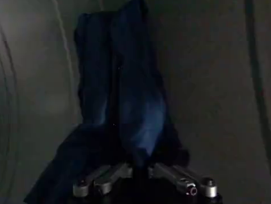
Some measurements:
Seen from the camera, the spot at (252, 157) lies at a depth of 17.4cm.
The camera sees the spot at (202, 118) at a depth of 18.5cm.
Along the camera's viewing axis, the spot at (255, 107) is 17.3cm out.
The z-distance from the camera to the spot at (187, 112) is 18.9cm.
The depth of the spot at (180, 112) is 19.2cm.
